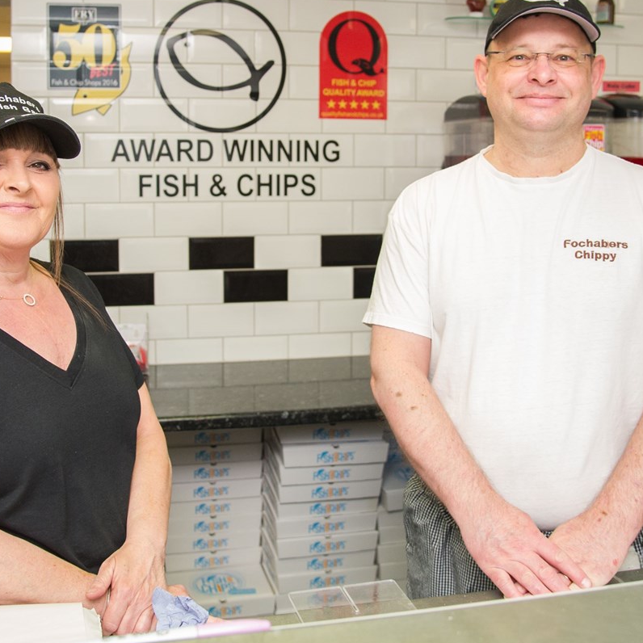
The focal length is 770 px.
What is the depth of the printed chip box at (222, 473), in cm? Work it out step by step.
Endpoints: (172, 475), (261, 469)
True size ≈ 33.1 cm
Apparent size = sqrt((261 - 172)^2 + (475 - 469)^2) = 89 px
Distance = focal length * true size / apparent size = 770 * 33.1 / 89 = 286.4 cm
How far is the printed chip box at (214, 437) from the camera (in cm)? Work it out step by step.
Endpoints: (166, 440), (261, 435)
True size ≈ 34.9 cm
Apparent size = sqrt((261 - 166)^2 + (440 - 435)^2) = 95 px
Distance = focal length * true size / apparent size = 770 * 34.9 / 95 = 282.9 cm
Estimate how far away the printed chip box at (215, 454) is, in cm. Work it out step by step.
Endpoints: (170, 457), (262, 451)
True size ≈ 34.0 cm
Apparent size = sqrt((262 - 170)^2 + (457 - 451)^2) = 92 px
Distance = focal length * true size / apparent size = 770 * 34.0 / 92 = 284.6 cm
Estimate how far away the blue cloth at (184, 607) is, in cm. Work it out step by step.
Endpoints: (153, 611), (208, 611)
True size ≈ 7.1 cm
Apparent size = 208 - 153 = 55 px
Distance = focal length * true size / apparent size = 770 * 7.1 / 55 = 99.4 cm
